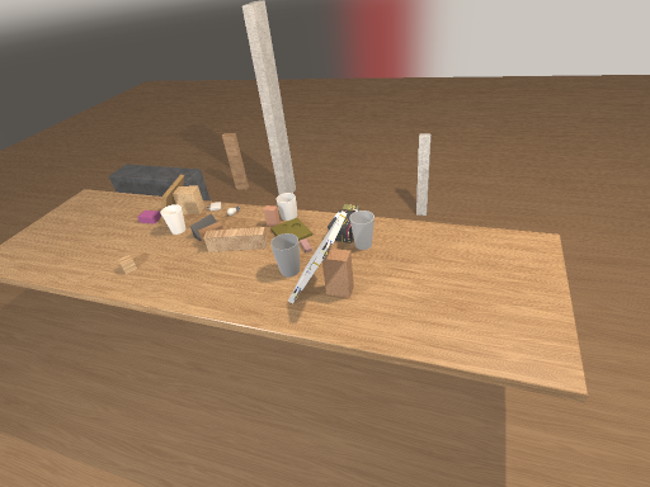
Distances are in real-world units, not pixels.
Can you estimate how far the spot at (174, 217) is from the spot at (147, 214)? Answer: 196 millimeters
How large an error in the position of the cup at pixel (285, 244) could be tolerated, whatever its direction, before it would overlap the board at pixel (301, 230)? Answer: 96 millimeters
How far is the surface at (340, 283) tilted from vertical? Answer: 0°
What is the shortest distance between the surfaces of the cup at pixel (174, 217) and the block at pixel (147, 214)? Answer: 95 millimeters
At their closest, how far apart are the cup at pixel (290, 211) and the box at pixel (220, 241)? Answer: 126 millimeters
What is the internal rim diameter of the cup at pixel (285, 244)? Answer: 76 millimeters
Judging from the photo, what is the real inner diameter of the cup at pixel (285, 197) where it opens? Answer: 65 millimeters
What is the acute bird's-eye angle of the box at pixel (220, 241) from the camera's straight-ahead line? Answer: 83°
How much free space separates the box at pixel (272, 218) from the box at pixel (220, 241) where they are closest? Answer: 86 millimeters
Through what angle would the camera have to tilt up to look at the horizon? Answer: 37°
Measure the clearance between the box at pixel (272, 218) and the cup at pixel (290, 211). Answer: 15 millimeters
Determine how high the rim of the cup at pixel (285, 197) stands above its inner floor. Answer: 74 millimeters
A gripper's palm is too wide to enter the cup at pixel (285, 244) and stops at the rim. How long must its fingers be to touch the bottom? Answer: 109 millimeters
